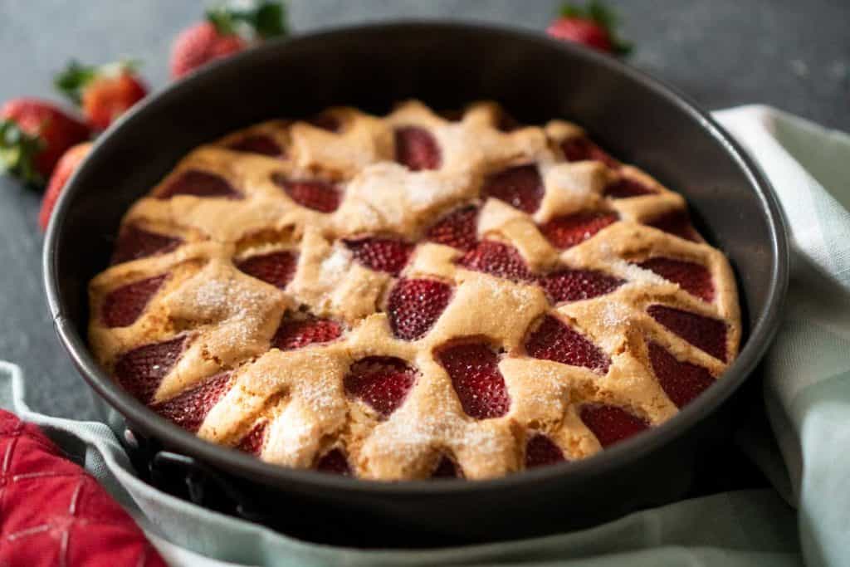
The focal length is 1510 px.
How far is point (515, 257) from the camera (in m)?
0.515
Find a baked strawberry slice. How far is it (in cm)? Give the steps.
Pixel: (564, 346)
Edges: (530, 333), (610, 364)
Apparent size = sqrt((610 - 530)**2 + (364 - 333)**2) = 86 px
Real size ~ 2.8 cm
Distance = focal length * real size / apparent size = 1510 * 2.8 / 86 = 49.2 cm
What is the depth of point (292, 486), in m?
0.420
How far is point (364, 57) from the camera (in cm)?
58.7
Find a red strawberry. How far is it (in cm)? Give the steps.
Pixel: (102, 90)
Edges: (56, 85), (146, 94)
Apparent size = sqrt((146 - 56)**2 + (94 - 85)**2) = 90 px
Real size ~ 3.7 cm
Distance = focal length * real size / apparent size = 1510 * 3.7 / 90 = 62.1 cm
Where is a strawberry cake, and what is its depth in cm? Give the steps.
Pixel: (411, 295)
Edges: (90, 290), (737, 300)
Apparent size = sqrt((737 - 90)**2 + (300 - 290)**2) = 647 px
Real size ~ 21.5 cm
Distance = focal length * real size / apparent size = 1510 * 21.5 / 647 = 50.2 cm
